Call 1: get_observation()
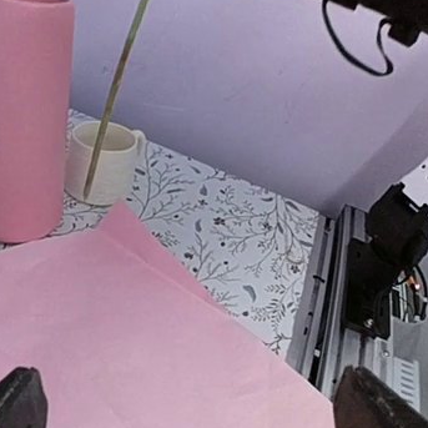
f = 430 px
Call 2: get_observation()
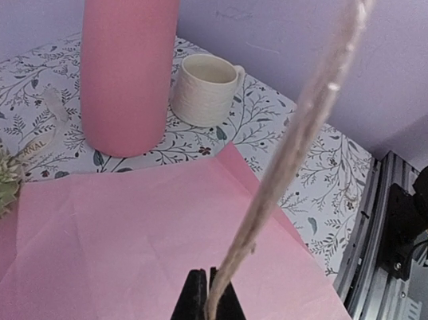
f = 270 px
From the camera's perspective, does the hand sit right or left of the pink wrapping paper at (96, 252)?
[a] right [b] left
a
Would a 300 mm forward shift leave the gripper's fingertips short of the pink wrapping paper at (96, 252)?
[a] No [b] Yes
a
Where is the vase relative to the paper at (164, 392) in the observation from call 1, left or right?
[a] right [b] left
b
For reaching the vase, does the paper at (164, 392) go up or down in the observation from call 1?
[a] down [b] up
b
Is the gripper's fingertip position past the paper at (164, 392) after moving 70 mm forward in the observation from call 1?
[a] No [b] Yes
a
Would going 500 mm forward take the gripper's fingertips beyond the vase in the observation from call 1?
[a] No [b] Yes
b
